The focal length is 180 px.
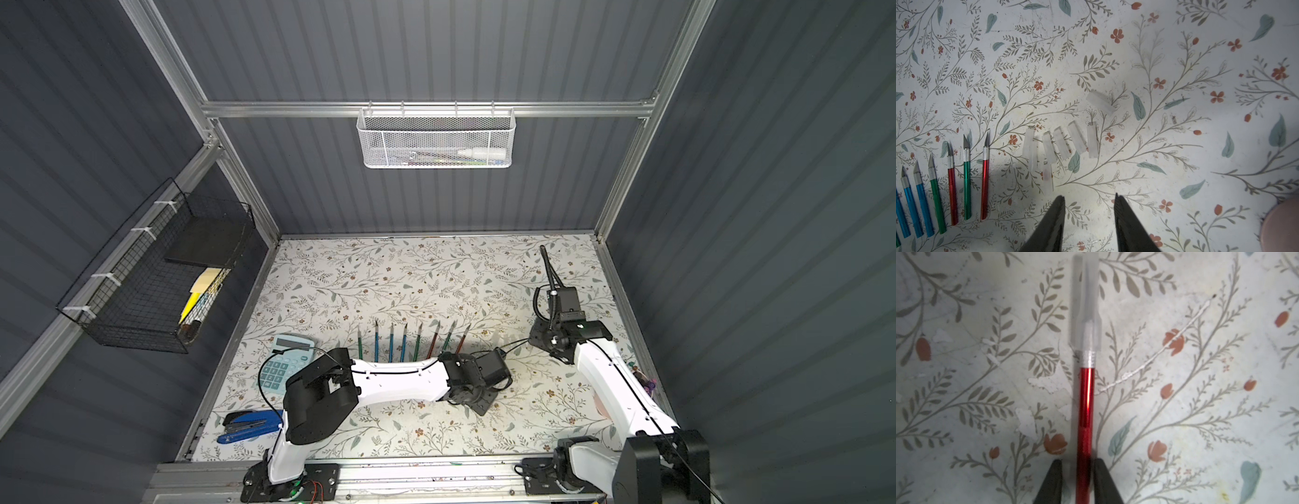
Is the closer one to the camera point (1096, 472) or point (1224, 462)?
point (1096, 472)

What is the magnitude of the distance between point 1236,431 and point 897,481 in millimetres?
187

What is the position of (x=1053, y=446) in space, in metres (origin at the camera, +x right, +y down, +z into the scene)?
(-0.024, 0.035, 0.096)

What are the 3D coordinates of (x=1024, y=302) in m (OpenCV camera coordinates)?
(-0.036, -0.035, 0.082)

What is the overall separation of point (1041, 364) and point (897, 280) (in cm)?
7.7

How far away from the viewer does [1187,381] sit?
0.103 meters

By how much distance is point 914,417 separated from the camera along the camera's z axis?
0.266ft

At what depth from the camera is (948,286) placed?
2.95 inches

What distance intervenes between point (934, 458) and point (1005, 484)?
3.9 centimetres

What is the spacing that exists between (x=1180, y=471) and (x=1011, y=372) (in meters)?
0.107

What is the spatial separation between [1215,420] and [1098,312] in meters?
0.086

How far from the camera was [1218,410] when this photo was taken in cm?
10.9

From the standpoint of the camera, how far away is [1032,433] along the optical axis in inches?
3.66

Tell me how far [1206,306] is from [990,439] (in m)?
0.131

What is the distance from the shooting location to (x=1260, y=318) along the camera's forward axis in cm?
10.5

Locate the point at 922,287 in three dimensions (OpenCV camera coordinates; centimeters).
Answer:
(-8.4, -4.0, 7.3)

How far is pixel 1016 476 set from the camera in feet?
0.312

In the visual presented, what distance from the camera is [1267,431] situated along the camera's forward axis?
0.116 meters

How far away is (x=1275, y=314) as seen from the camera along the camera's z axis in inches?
4.16

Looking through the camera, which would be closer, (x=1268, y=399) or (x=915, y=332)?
(x=915, y=332)

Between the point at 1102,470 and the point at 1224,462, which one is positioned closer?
the point at 1102,470
